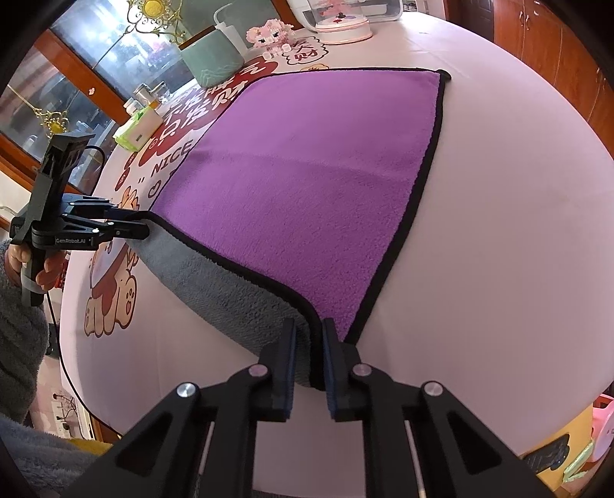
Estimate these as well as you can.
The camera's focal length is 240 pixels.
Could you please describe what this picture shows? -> Seen from a wrist or hand-held camera, black gripper jaws and a second hand-held gripper are at the near end of a purple cloth with a black edge and a grey underside, spread on a pale pink table with cartoon prints.
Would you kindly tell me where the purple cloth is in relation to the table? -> The purple cloth is lying on the table.
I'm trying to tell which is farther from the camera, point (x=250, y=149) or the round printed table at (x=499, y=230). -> point (x=250, y=149)
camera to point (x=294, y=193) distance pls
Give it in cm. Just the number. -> 18
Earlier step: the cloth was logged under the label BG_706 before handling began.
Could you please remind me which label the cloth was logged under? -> BG_706
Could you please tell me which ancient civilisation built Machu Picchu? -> The Inca
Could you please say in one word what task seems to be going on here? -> Folding
